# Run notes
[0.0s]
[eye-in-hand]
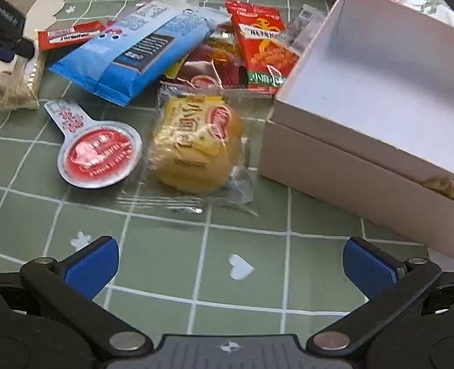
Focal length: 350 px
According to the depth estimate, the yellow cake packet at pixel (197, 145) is 205 millimeters from the camera.
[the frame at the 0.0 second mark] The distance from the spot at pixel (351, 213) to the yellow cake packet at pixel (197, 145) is 107 millimeters.
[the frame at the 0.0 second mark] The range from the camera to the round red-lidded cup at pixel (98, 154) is 225 millimeters.
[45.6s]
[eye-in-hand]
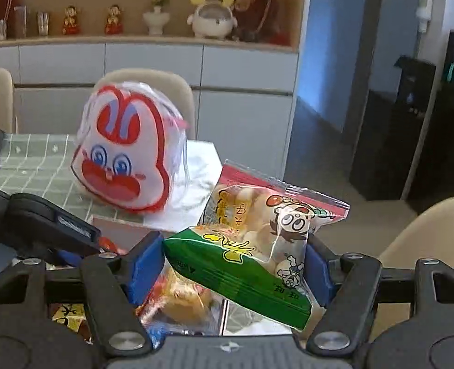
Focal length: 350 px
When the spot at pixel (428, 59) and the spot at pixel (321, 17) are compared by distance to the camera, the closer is the spot at pixel (428, 59).
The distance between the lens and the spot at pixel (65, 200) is 579 millimeters.
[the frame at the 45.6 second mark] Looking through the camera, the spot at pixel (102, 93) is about 521 millimeters away.
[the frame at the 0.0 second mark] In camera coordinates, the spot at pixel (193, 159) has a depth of 204 millimeters.
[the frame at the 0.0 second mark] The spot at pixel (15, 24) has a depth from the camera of 194 millimeters.
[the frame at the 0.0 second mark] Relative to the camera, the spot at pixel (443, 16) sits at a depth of 377 millimeters.
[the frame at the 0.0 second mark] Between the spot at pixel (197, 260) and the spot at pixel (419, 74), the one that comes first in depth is the spot at pixel (197, 260).
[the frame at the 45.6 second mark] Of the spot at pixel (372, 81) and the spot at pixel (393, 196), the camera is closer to the spot at pixel (393, 196).
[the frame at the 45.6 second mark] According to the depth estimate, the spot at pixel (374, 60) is 2793 millimeters from the camera.
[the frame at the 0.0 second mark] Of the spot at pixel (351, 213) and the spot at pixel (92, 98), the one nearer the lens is the spot at pixel (351, 213).
